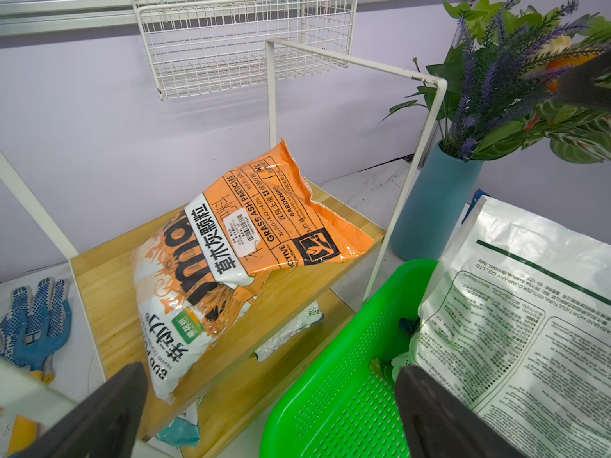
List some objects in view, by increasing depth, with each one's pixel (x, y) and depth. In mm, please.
orange and white bag: [202, 270]; 183 mm
teal plastic package: [184, 431]; 271 mm
white plastic package: [312, 314]; 393 mm
blue vase: [423, 228]; 475 mm

